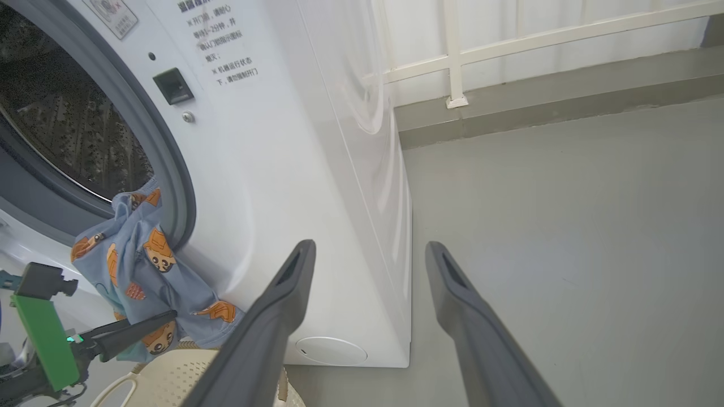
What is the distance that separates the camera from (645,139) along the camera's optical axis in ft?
2.02

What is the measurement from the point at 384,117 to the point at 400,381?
1.289 feet

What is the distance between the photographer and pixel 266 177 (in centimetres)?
19.6

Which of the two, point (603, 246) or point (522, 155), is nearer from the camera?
point (603, 246)

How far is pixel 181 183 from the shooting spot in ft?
0.78

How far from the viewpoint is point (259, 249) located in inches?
9.89

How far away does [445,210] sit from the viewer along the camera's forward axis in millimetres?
643

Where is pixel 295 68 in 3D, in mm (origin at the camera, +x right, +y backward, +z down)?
(-38, -155, -77)

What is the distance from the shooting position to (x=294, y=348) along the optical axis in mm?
393

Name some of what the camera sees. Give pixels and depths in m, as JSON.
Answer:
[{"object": "steel drum", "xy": [67, 124], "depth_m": 0.420}, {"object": "grey gasket", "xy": [176, 187], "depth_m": 0.240}]

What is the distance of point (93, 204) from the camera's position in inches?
14.38

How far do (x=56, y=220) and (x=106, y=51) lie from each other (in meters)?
0.29

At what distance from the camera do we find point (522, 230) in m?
0.54

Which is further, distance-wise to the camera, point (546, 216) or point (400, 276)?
point (546, 216)

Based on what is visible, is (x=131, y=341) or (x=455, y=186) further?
(x=455, y=186)

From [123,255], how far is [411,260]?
0.43 m

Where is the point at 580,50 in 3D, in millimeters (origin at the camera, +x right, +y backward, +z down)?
(617, -757, -439)

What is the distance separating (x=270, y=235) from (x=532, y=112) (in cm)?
79.3
